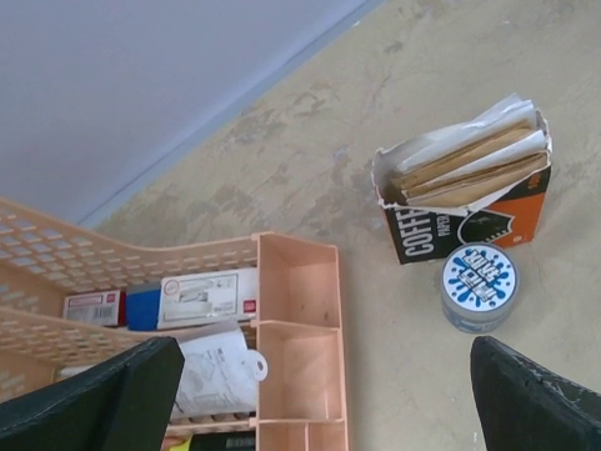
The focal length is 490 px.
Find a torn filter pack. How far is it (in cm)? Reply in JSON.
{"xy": [467, 181], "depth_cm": 38.9}
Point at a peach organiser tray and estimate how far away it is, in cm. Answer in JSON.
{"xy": [14, 261], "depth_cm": 45.7}
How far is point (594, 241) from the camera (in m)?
0.468
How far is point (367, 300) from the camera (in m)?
0.491
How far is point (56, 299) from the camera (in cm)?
52.8
